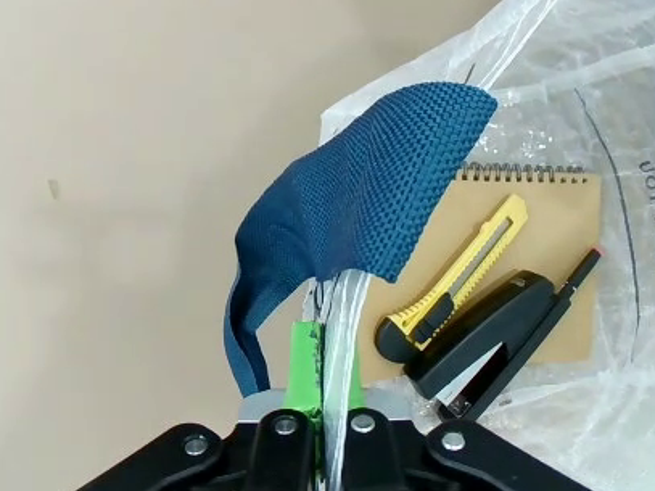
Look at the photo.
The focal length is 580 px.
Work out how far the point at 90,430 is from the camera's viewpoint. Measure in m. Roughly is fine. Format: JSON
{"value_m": 0.37}

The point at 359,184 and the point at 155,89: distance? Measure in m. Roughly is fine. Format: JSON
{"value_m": 0.31}

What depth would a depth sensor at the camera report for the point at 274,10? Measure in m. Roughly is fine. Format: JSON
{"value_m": 0.41}

